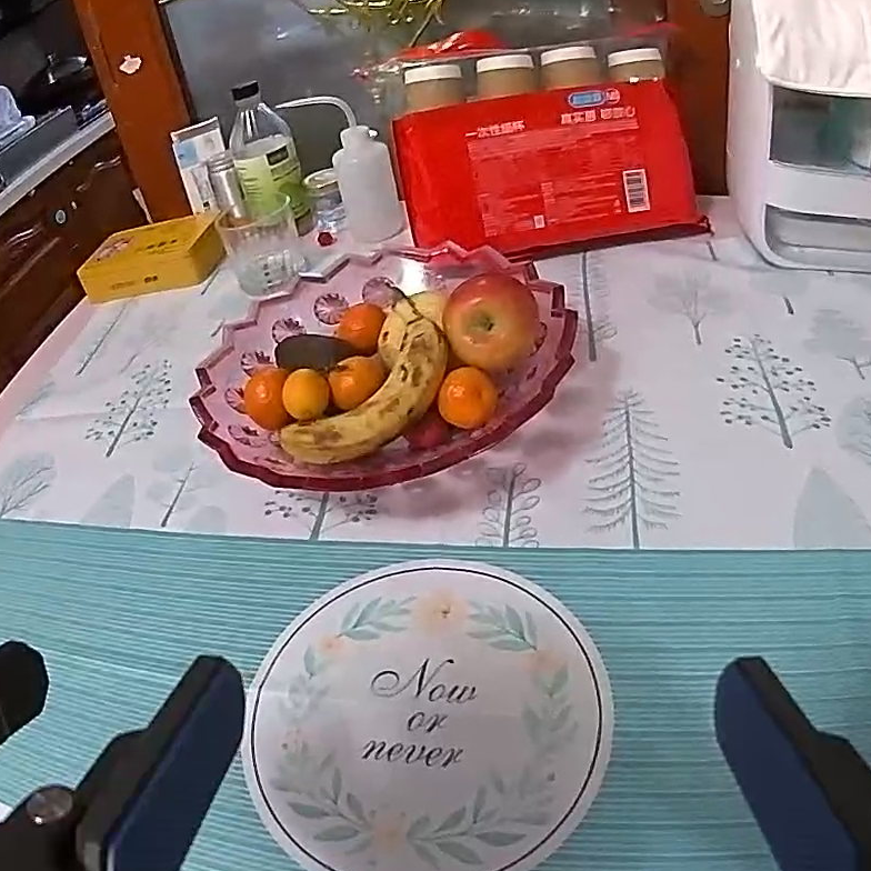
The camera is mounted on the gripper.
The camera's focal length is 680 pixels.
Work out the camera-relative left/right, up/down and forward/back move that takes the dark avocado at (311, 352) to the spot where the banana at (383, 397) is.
Right by 6.2 cm / down by 4.0 cm / back by 4.9 cm
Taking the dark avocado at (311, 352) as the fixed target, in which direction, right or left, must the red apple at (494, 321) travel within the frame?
Left
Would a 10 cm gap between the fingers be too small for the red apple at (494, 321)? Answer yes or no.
No
